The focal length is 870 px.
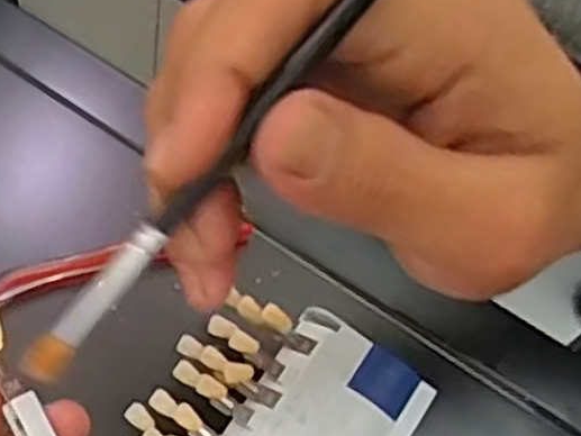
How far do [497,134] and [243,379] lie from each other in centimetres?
16.1

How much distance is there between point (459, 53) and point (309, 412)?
180 mm

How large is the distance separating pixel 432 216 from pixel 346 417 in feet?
0.537

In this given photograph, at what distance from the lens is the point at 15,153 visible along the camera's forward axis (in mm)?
608

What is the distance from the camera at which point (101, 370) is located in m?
0.324

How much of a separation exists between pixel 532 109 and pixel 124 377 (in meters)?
0.180

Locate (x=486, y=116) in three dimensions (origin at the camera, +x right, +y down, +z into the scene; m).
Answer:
(0.042, -0.022, 0.215)

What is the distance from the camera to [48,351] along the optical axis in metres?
0.205

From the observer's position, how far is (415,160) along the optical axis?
20.3 centimetres

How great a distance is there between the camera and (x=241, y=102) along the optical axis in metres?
0.185

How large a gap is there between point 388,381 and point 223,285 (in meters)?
0.157

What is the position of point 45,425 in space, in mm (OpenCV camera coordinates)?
(-65, 56, 224)

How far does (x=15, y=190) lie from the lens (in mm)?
622

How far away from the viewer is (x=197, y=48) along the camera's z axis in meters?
0.184

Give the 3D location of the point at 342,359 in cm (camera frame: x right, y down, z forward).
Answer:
(1.9, 5.7, 35.5)

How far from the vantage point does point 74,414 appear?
23.2cm

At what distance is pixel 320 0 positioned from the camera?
7.31 inches
